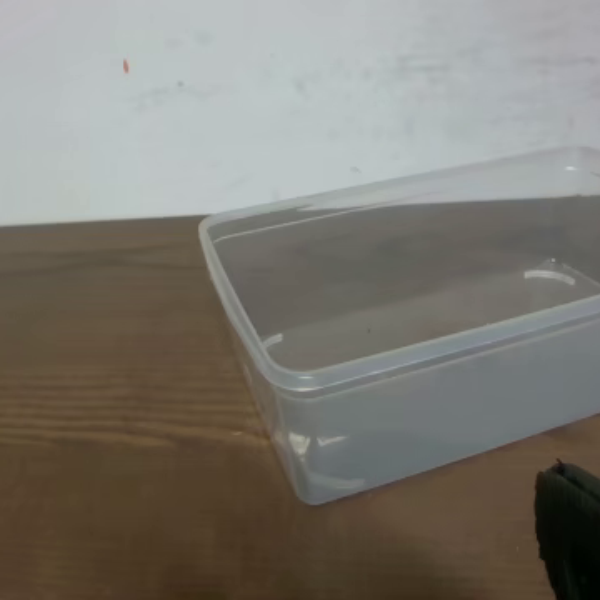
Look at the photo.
### would 71cm of forward travel leave the gripper short of the container located at [467, 302]
nope

### Before grasping the container located at [467, 302], does the gripper need to go left?
nope

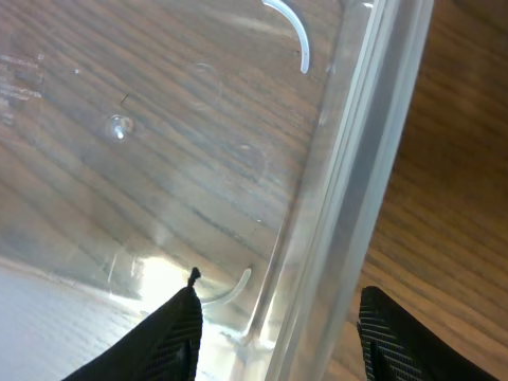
### would 20cm of forward travel leave the gripper short of the container located at [171, 128]
nope

### Before grasping the container located at [171, 128], does the gripper need to go left?
yep

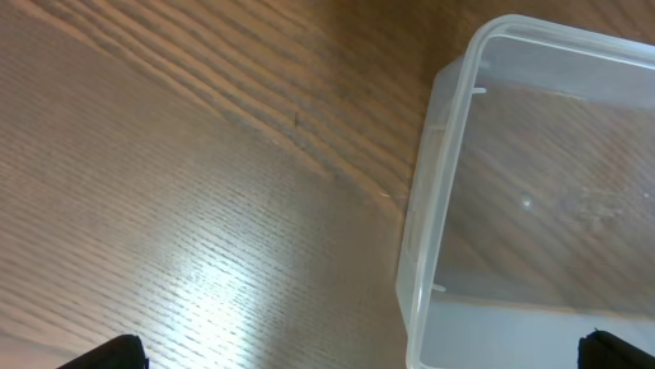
### would 40cm of forward travel leave the gripper short of the container located at [595, 220]
nope

### Before grasping the container located at [595, 220], does the gripper need to go left?
nope

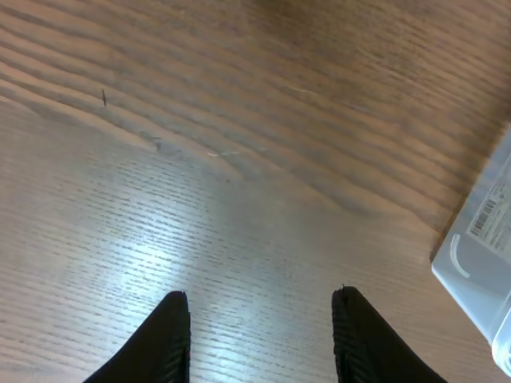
### would 4.7cm of forward travel leave the gripper short of the container located at [510, 281]
yep

### Before grasping the container located at [510, 281], does the gripper need to go left?
nope

